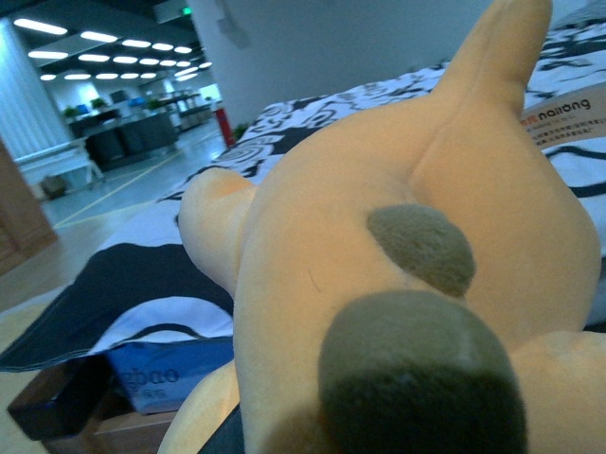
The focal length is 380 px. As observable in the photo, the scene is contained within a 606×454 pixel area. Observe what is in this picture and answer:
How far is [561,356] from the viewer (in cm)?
8.2

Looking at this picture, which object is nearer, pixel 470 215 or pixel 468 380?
pixel 468 380

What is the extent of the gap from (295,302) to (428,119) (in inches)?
3.29

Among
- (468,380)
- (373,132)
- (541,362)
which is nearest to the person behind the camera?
(468,380)

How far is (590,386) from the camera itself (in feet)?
0.242

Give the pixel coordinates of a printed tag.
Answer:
(568, 119)

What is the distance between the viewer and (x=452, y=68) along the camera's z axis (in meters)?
0.138

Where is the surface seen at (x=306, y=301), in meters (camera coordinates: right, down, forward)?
(0.001, 0.012, 0.065)

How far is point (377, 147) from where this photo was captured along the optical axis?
0.369 ft

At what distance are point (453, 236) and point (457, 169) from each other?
51 mm

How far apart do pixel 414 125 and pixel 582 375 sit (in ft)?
0.260

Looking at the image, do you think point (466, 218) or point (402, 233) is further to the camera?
point (466, 218)

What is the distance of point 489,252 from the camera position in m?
0.101

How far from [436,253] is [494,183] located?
0.188 ft

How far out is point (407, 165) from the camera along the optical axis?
0.110 metres

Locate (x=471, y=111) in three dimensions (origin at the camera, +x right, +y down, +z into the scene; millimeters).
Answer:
(55, -40, 124)

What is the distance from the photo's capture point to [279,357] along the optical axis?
2.50 inches

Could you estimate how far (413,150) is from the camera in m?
0.113

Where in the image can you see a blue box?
(167, 374)
